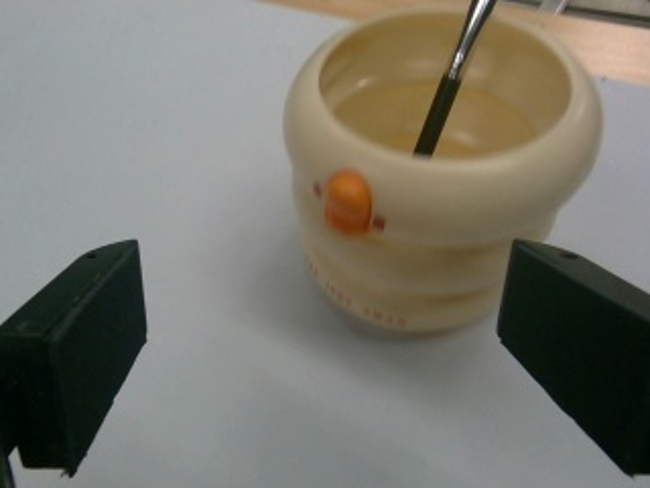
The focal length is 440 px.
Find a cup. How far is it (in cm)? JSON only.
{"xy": [413, 220], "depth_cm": 13.1}
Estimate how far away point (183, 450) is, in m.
0.18
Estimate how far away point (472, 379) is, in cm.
18.4
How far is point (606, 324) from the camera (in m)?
0.07
